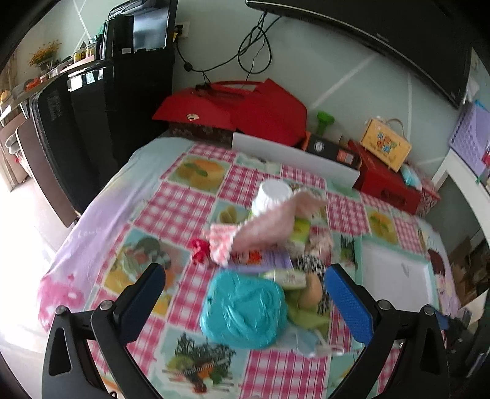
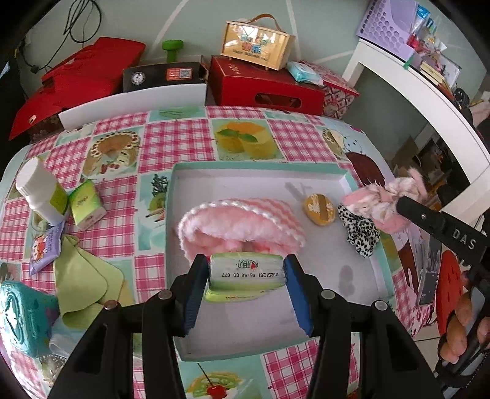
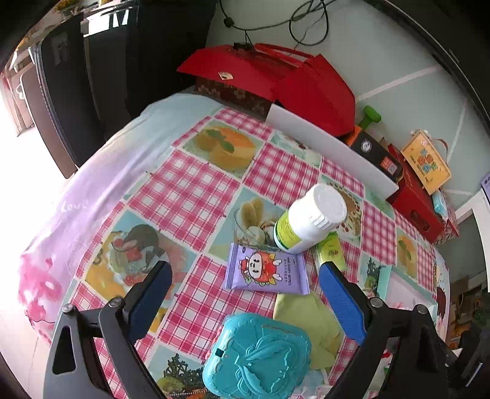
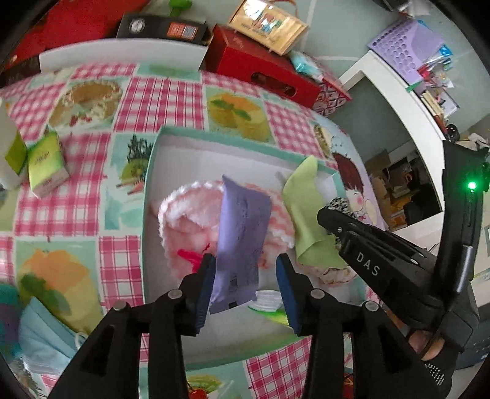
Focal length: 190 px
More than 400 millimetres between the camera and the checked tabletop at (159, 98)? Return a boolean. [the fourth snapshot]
false
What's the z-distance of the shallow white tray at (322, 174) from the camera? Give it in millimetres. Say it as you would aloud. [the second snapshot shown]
three hundred millimetres
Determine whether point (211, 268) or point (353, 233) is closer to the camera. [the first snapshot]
point (211, 268)
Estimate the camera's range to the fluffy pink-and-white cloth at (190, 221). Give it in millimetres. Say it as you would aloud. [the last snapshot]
one hundred forty-eight millimetres
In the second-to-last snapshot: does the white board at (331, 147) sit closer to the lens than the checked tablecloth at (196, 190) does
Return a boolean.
false
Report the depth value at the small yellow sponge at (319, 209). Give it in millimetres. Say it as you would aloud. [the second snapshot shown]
two hundred fifty-one millimetres
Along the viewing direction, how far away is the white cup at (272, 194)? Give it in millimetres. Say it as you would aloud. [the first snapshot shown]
two hundred sixty-six millimetres
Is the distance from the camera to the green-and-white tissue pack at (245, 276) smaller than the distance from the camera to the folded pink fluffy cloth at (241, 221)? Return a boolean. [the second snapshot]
true
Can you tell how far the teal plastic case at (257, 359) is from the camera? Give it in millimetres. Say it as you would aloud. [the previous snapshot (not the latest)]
one hundred eleven millimetres
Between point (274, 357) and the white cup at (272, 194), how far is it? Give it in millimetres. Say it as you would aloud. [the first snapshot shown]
two hundred thirty-seven millimetres
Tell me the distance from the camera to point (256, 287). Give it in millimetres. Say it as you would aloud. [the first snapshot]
one hundred eighty-seven millimetres
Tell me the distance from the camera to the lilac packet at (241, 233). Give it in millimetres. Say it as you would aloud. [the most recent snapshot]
one hundred forty-two millimetres
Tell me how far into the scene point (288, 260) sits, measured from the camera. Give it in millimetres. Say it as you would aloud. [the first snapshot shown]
two hundred eighty millimetres
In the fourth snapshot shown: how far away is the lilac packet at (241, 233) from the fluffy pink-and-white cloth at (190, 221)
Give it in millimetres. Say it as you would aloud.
forty-three millimetres
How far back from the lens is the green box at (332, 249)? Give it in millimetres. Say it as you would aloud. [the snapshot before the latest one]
two hundred fifty-three millimetres
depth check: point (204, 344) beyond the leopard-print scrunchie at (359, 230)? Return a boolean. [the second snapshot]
false
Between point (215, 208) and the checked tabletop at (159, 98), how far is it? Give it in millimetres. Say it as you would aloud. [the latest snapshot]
two hundred one millimetres
